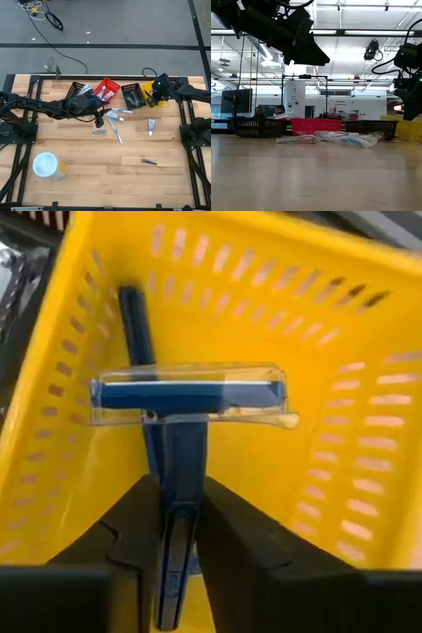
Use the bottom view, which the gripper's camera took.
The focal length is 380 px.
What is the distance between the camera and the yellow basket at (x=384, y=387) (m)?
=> The yellow basket at (x=384, y=387) sits about 0.147 m away.
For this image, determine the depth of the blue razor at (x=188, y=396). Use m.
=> Somewhere near 0.078 m.
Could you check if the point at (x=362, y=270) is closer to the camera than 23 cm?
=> Yes.
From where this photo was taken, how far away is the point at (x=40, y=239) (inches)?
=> 6.4 in or so.
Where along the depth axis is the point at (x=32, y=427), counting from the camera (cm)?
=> 10.4 cm, roughly.
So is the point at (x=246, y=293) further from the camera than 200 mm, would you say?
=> No.
